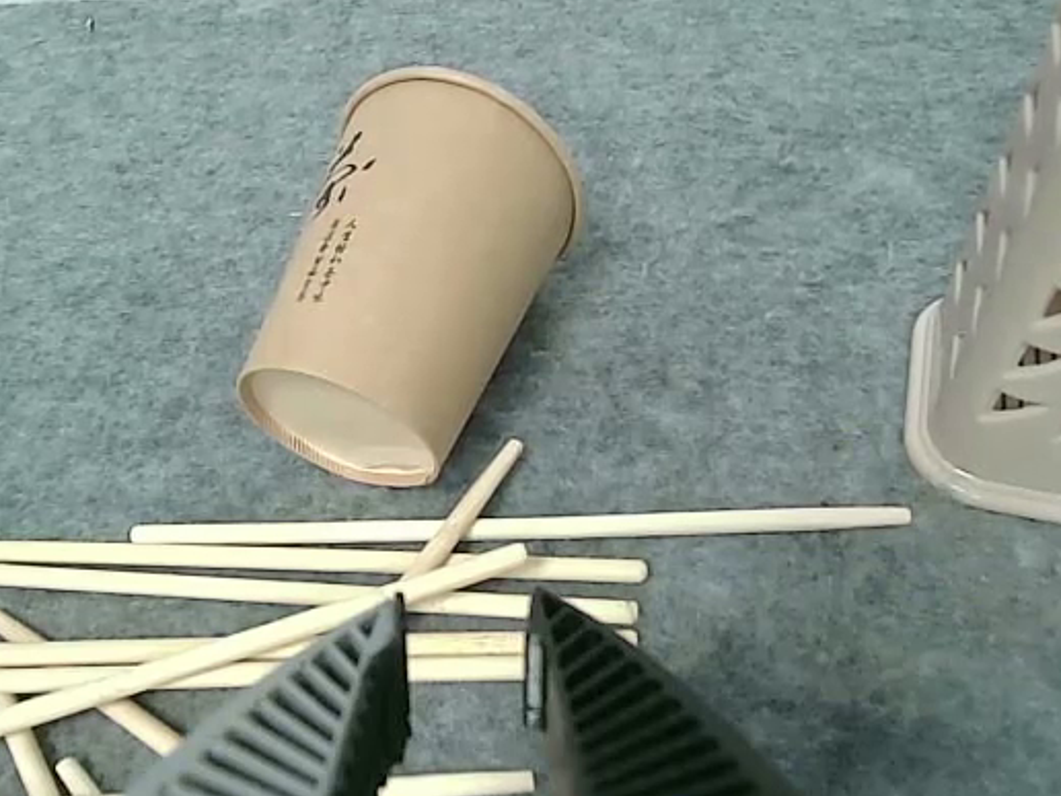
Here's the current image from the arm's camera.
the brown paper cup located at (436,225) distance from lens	21 cm
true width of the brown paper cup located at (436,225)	5 cm
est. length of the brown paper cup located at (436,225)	10 cm
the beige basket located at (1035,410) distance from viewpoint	19 cm
